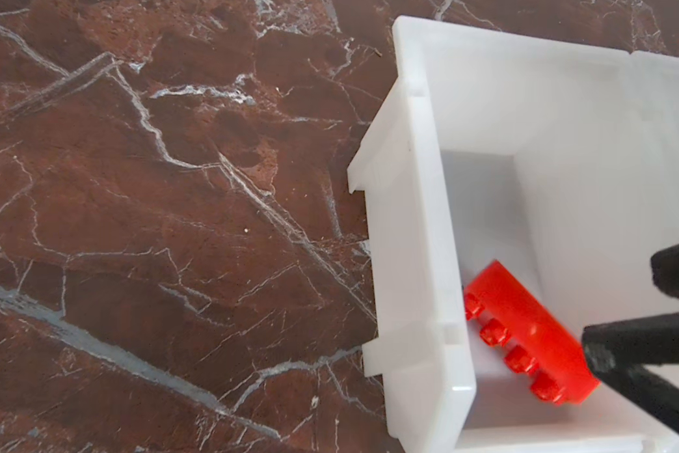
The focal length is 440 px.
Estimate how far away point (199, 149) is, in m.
0.23
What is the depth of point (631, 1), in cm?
36.2
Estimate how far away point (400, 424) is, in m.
0.18
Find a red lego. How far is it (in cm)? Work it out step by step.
Location: (527, 332)
Endpoints: (504, 363), (553, 316)
Apparent size = sqrt((553 - 504)^2 + (363 - 316)^2) = 68 px
Actual size ≈ 3.0 cm
Distance = focal length * actual size / apparent size = 440 * 3.0 / 68 = 19.4 cm
